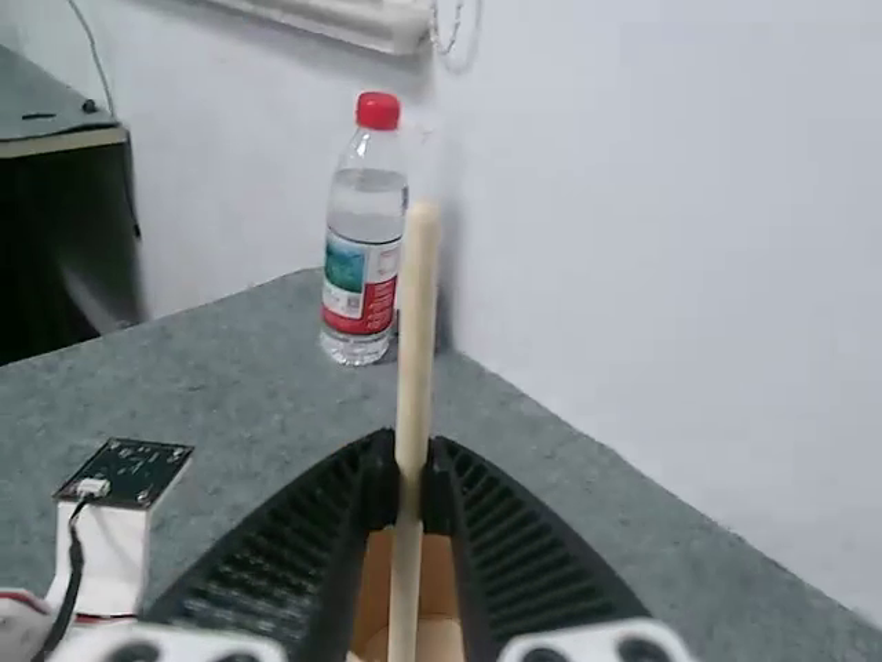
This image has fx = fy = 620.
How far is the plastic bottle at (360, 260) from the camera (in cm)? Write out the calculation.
Real size ≈ 22.3 cm
Endpoints: (348, 365), (380, 92)
Size in pixels = sqrt((380 - 348)^2 + (365 - 92)^2) = 275 px
Depth = focal length * real size / size in pixels = 620 * 22.3 / 275 = 50.3 cm
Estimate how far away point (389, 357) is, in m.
0.55
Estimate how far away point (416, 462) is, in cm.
12.2
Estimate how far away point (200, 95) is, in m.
0.73
